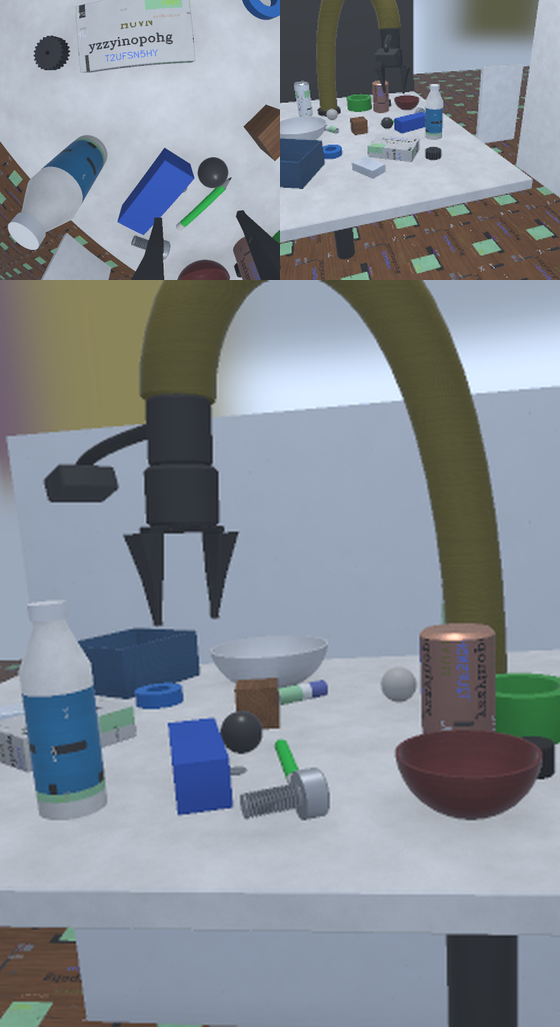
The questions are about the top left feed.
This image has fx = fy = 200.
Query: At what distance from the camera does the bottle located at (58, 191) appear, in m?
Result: 0.164 m
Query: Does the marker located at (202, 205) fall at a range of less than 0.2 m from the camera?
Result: no
